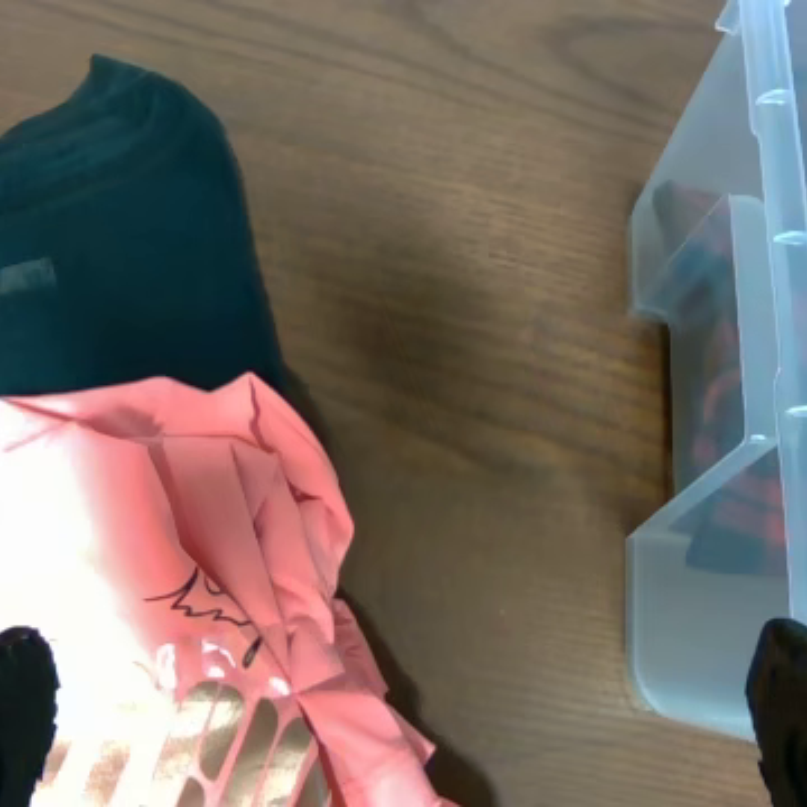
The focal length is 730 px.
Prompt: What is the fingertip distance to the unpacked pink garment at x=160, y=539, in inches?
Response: 5.1

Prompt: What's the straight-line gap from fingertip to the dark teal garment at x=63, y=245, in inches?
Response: 9.4

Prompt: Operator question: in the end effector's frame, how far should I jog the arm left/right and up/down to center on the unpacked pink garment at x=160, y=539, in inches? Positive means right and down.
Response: -2.5, 2.1

